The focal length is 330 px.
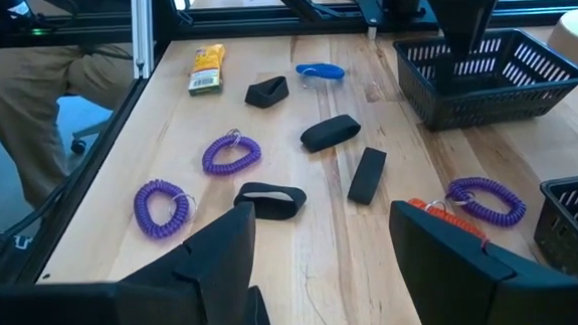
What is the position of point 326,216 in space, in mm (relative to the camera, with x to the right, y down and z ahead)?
(30, 44, 263)

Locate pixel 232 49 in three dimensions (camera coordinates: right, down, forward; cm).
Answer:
(-8.1, -16.3, 47.1)

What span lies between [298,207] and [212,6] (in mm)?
469

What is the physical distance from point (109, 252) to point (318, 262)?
0.16m

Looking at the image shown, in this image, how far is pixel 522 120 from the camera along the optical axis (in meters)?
0.34

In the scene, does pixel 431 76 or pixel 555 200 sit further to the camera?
pixel 431 76

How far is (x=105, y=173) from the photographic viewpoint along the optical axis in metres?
0.31

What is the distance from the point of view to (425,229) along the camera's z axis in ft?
0.27

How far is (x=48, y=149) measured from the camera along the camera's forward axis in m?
1.10

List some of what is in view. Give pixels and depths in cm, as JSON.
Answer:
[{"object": "black looped clip", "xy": [270, 199], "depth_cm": 26.1}, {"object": "yellow block", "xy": [208, 68], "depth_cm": 40.9}]

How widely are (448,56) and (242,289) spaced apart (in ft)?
1.24

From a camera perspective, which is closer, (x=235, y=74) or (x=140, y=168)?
(x=140, y=168)

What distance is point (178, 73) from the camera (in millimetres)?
430

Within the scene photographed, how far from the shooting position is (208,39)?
1.634 ft

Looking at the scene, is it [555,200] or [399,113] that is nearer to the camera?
[555,200]

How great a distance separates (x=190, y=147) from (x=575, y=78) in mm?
372

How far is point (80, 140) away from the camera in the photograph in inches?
61.60

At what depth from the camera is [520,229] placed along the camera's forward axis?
0.24m
